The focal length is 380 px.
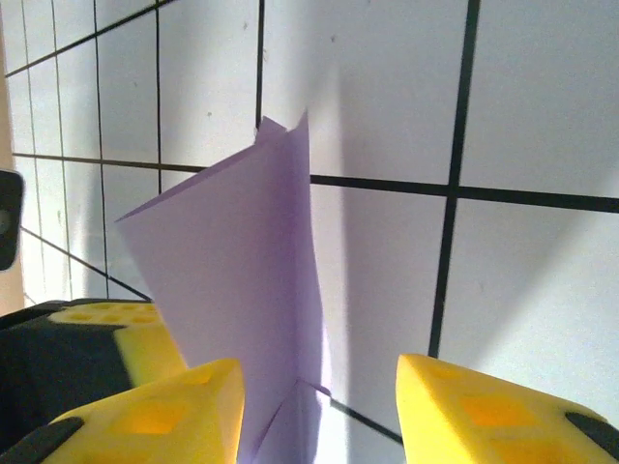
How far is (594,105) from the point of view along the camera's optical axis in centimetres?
10.1

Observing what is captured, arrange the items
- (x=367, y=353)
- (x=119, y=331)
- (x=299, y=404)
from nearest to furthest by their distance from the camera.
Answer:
(x=119, y=331), (x=367, y=353), (x=299, y=404)

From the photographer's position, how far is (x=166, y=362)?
137mm

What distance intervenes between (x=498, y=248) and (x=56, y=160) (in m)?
0.436

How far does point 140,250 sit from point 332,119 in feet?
0.302

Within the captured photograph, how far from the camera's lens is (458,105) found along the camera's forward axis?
0.406 ft

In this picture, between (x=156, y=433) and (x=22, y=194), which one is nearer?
(x=156, y=433)

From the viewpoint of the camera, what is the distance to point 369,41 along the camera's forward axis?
14.3 cm

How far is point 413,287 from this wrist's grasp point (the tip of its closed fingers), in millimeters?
63

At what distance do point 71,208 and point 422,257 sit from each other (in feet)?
1.235

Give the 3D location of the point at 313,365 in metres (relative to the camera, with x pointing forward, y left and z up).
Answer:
(0.180, -0.002, -0.061)

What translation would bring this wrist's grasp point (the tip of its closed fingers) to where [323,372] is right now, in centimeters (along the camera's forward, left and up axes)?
(8.4, -0.5, -2.9)

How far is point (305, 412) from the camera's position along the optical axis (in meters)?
0.188

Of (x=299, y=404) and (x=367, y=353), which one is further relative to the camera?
(x=299, y=404)

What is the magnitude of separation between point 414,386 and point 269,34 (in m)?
0.164

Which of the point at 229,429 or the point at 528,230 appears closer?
the point at 229,429

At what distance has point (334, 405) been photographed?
17.5cm

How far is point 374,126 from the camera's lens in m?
0.145

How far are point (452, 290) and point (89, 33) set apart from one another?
34.4cm

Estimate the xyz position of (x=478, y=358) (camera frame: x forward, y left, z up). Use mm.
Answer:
(128, -57, -41)

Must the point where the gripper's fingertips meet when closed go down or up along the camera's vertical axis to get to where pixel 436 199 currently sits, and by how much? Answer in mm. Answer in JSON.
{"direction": "up", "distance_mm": 47}

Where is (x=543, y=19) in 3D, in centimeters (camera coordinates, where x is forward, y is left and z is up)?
(10.6, -6.6, 6.1)

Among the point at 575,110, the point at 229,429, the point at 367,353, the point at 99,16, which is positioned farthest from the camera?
the point at 99,16

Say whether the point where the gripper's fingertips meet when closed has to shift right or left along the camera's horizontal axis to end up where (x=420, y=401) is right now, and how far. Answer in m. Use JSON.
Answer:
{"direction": "right", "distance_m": 0.019}

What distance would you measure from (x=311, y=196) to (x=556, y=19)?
10.3cm

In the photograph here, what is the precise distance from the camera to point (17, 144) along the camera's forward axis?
495 mm

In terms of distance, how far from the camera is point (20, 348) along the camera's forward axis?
0.426 ft
